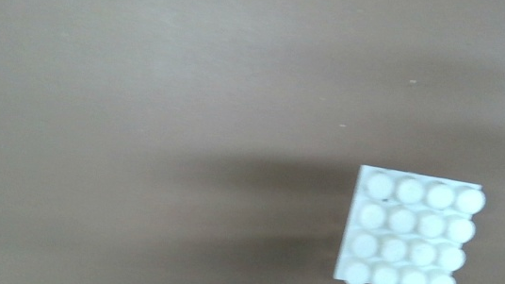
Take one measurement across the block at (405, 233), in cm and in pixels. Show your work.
Physical size ≈ 12.3 cm
Opposite edges: (346, 223), (462, 243)
Size in the image = √((462 − 346)² + (243 − 223)²) = 118 px
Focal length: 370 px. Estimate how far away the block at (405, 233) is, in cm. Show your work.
Distance from the camera = focal length × physical size ÷ size in the image = 370 × 12.3 ÷ 118 = 38.6 cm
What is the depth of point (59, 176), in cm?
36.4
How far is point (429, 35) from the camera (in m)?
0.337
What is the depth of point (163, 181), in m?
0.368
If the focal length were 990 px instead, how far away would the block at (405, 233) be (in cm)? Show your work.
Distance from the camera = focal length × physical size ÷ size in the image = 990 × 12.3 ÷ 118 = 103.2 cm
